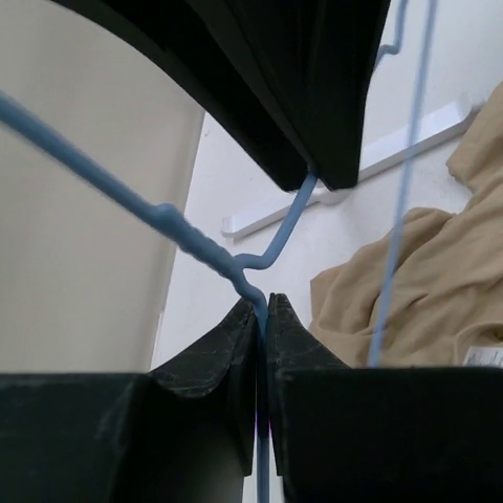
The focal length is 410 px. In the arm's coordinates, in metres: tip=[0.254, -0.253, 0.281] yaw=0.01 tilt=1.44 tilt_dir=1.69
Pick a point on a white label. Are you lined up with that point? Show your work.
White label: pixel (480, 356)
Where the gripper would land if lowered straight down: (493, 398)
Offset right in the picture ≈ 0.003 m
Offset up in the picture ≈ 0.029 m
Picture right, in the arm's axes = (cos(yaw), sin(yaw)) = (cos(0.01), sin(0.01)) = (1.000, 0.010)
Picture up, in the arm's axes = (-sin(yaw), cos(yaw)) = (-0.010, 1.000)
Move = offset right × picture right + offset up × picture up = 0.003 × (1.000, 0.010) + 0.029 × (-0.010, 1.000) = (0.003, 0.029) m
New position = tip + move = (0.254, -0.253) + (0.003, 0.029) = (0.257, -0.224) m
Distance to move = √(0.003² + 0.029²) = 0.029 m
Lined up (within 0.02 m)? 0.029 ≥ 0.02, so no
